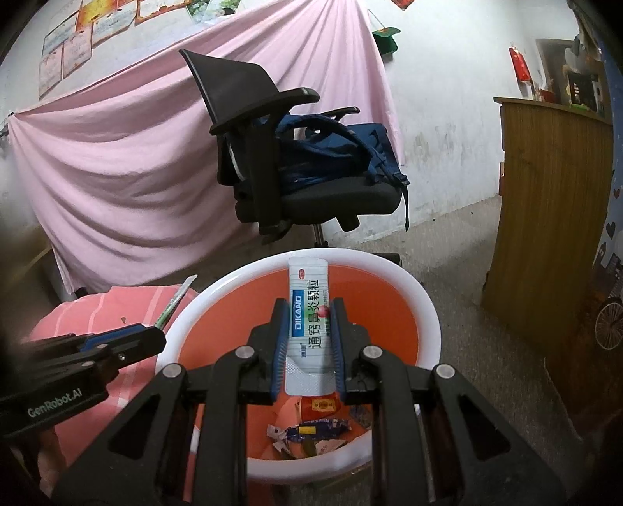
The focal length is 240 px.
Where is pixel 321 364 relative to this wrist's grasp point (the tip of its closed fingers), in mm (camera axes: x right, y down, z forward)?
(6, 17, -29)

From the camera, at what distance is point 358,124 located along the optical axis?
565 millimetres

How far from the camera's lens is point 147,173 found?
0.742 m

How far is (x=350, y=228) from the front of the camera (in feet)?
2.381

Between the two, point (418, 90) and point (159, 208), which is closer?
point (159, 208)

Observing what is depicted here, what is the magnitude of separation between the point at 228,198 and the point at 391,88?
96.2 cm

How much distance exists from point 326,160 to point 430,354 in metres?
0.440

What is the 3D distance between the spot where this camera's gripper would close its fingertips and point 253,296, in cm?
19.7

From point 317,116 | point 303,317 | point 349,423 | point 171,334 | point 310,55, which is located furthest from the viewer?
point 310,55

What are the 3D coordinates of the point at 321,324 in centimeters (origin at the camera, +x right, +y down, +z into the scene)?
(0.7, 3.8, 11.3)

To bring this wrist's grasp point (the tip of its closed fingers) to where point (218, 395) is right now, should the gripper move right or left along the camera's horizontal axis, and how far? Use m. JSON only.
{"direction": "left", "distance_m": 0.026}

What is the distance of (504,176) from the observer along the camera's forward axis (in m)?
0.471

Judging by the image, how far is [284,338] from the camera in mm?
93

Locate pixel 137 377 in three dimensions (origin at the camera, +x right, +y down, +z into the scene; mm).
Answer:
(-153, 118, 152)

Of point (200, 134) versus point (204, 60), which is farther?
point (200, 134)

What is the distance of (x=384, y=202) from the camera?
449mm

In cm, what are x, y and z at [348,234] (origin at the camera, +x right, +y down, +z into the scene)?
(21.2, -7.0, 121.3)

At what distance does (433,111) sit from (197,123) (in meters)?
1.230

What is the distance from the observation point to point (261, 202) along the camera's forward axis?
1.583 feet

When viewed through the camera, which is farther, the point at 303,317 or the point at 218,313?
the point at 218,313

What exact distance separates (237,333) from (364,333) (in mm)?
244

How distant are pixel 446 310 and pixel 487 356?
25.3 centimetres

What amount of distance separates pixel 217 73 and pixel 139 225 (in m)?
0.665

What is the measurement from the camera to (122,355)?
9.4 centimetres

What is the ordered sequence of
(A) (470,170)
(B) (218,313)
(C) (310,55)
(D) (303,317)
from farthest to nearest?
(A) (470,170) > (C) (310,55) > (B) (218,313) > (D) (303,317)

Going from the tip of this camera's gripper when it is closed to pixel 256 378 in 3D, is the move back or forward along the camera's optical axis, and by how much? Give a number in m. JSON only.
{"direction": "back", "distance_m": 0.061}

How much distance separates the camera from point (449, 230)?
1223mm
